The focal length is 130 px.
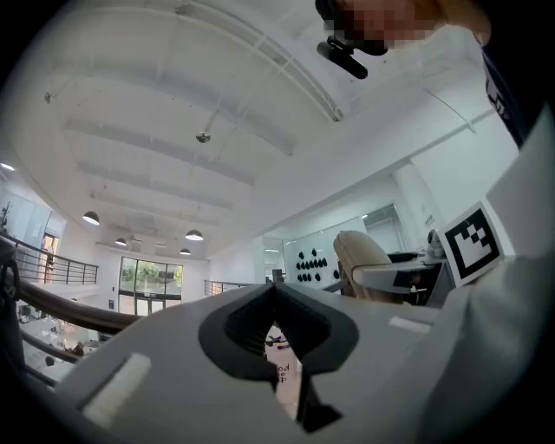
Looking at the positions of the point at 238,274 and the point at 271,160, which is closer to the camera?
the point at 271,160

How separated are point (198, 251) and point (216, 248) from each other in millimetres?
1695

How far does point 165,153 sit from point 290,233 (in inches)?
183.36

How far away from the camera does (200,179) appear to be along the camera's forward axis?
11.160 ft

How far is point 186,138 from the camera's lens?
2251 millimetres

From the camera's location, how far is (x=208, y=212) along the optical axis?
4755 millimetres

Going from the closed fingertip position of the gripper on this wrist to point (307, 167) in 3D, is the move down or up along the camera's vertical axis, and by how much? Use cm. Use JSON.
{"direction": "up", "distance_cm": 108.6}

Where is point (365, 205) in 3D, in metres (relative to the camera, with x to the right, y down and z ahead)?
(2.542, -0.442, 3.295)

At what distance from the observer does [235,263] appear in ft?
14.197

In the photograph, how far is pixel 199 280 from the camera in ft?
18.564

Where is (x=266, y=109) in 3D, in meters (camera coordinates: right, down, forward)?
(-0.172, -2.027, 1.966)

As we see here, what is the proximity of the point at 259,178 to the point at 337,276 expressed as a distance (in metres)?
3.687

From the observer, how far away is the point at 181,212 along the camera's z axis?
14.457 feet

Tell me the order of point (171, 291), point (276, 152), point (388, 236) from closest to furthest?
point (276, 152), point (388, 236), point (171, 291)

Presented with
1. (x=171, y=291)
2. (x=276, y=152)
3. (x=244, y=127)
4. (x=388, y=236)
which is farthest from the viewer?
(x=171, y=291)

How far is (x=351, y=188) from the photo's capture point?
1.799 m

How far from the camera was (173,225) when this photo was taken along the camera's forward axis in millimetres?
4962

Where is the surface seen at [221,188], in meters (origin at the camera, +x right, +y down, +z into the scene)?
(-1.721, -1.012, 3.899)

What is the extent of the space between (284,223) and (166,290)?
22.730 ft

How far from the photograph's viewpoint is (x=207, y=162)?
2964 millimetres

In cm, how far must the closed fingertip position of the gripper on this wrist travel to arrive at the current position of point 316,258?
439.5

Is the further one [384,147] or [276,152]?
[276,152]

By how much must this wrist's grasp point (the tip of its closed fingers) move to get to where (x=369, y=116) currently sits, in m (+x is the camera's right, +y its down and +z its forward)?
(1.538, -1.773, 1.432)

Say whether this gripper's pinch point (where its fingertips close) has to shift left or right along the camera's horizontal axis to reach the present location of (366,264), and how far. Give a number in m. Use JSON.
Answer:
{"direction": "right", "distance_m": 0.119}

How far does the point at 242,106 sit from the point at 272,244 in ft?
13.532

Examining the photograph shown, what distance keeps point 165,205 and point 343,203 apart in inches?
241.45

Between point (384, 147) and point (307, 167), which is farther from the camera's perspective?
point (307, 167)
